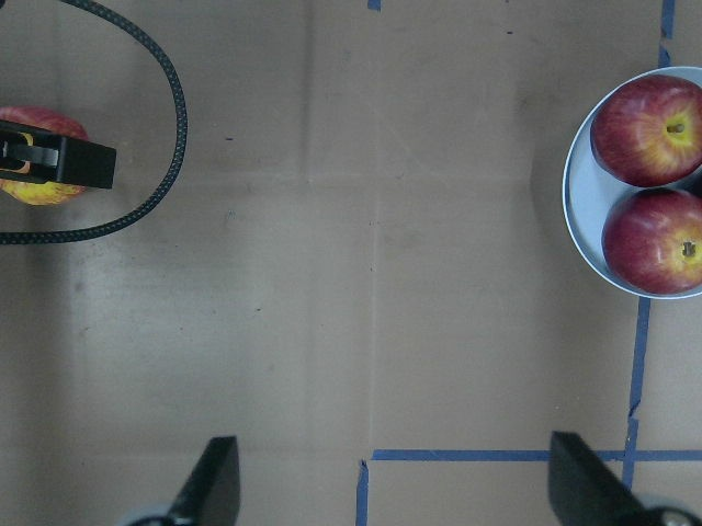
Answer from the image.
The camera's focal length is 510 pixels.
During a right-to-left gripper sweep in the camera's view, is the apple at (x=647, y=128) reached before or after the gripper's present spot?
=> Before.
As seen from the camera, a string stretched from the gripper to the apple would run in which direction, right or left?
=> Right.
